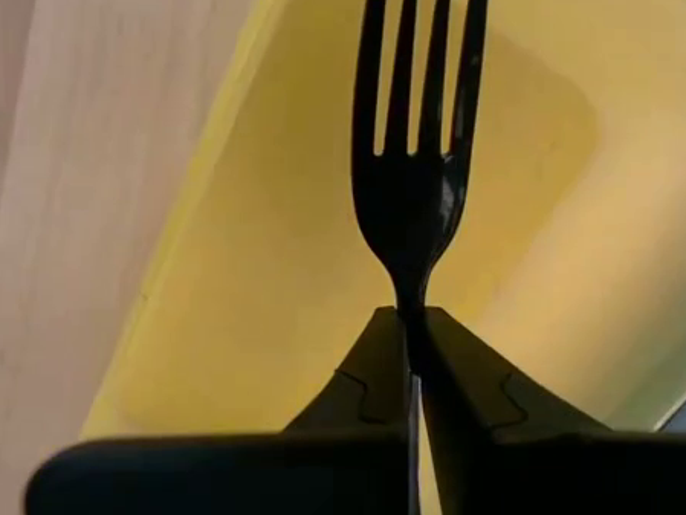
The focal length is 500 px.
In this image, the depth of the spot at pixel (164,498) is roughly 1.4in.
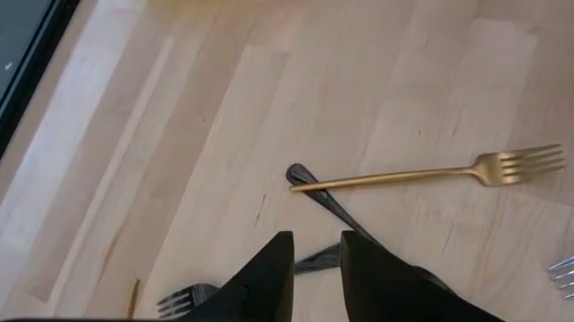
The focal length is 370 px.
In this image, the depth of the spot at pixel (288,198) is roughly 11.8in.
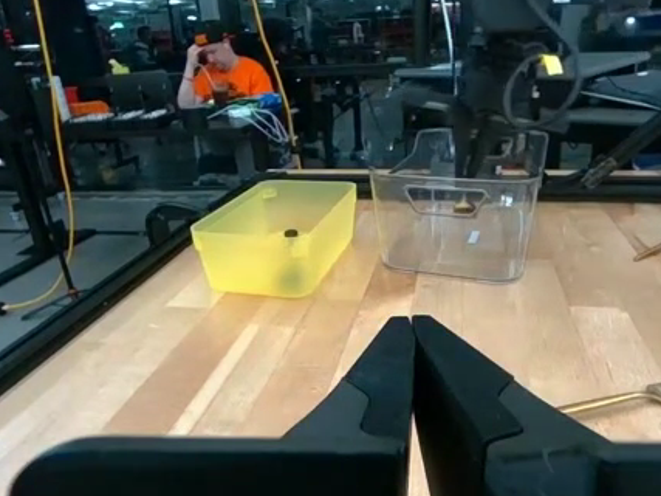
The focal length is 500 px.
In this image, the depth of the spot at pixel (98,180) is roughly 144.5in.
